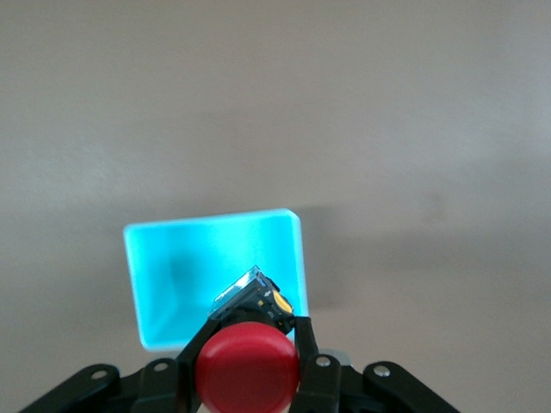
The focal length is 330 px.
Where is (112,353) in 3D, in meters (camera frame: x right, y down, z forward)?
(-0.185, 0.160, 0.370)

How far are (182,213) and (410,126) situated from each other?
0.250 metres

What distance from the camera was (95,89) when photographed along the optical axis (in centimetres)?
33.6

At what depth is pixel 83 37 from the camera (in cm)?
33.0

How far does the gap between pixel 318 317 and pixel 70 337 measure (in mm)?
276

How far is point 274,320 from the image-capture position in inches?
6.50

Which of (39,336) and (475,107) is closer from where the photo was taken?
(475,107)

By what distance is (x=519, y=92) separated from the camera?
1.080 ft

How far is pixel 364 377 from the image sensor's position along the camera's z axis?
0.357ft

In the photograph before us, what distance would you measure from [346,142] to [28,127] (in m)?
0.327

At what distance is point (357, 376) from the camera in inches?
4.54

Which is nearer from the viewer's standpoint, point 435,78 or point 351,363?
point 435,78

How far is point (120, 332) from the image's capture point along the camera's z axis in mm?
367

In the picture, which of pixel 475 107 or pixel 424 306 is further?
pixel 424 306

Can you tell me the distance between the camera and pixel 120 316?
1.197ft

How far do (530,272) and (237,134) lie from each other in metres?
0.342

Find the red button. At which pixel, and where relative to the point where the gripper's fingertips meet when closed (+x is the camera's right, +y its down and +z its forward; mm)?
[247, 370], offset (-1, -2, -40)

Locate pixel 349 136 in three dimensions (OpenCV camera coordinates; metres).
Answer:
(0.073, -0.075, 0.338)
